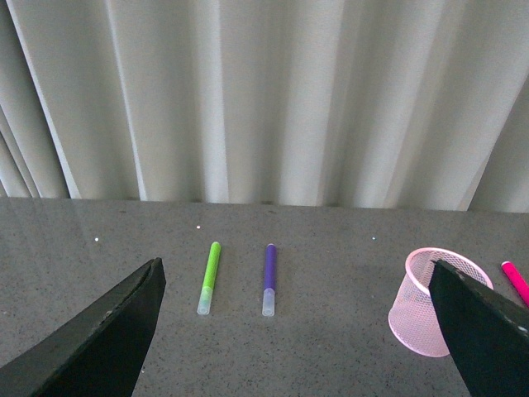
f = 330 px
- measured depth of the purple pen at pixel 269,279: 47cm
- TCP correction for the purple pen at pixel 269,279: Left: 0cm and down: 26cm
